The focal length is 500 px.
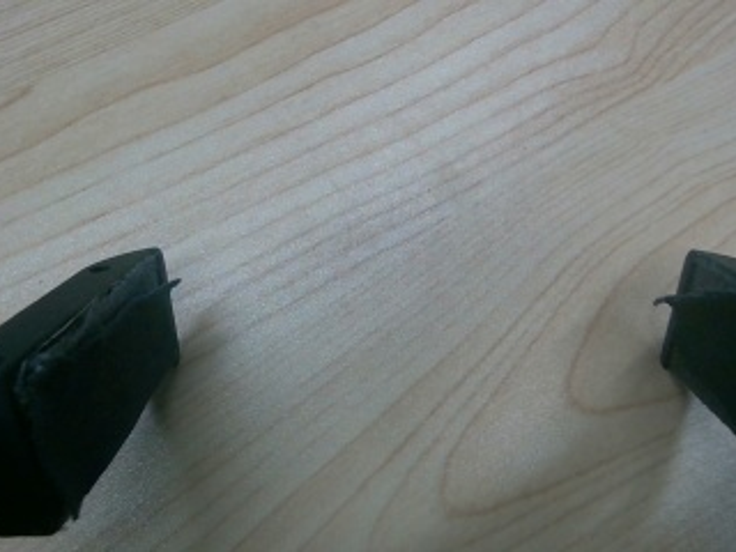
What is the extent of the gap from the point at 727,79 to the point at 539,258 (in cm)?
7.6

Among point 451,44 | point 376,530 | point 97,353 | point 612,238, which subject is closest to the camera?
point 97,353

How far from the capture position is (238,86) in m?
0.123

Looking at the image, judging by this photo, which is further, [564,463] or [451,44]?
[451,44]

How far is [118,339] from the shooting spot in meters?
0.071

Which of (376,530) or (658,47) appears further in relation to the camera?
(658,47)

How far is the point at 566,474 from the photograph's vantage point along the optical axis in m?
0.090

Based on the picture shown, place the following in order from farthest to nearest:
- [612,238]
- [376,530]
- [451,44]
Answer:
[451,44] → [612,238] → [376,530]

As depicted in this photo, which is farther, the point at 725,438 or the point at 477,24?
the point at 477,24

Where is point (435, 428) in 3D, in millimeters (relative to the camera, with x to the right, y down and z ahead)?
(13, 29, 93)

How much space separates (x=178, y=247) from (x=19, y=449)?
5.7cm

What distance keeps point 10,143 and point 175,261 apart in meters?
0.051

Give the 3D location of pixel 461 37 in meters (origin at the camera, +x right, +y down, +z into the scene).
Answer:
(0.024, -0.062, 0.130)

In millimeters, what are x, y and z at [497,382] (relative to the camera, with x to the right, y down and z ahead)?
(25, 21, 96)

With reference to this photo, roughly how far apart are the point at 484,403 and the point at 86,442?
65 millimetres

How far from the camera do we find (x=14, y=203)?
0.363ft

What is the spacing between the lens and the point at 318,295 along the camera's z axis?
0.103m

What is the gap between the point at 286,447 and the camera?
92mm

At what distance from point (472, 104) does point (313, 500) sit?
9.5cm

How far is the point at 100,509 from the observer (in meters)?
0.088

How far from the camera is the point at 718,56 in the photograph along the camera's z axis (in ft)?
0.420

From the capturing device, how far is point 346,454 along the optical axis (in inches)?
3.59

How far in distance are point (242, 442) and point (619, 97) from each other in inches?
4.65
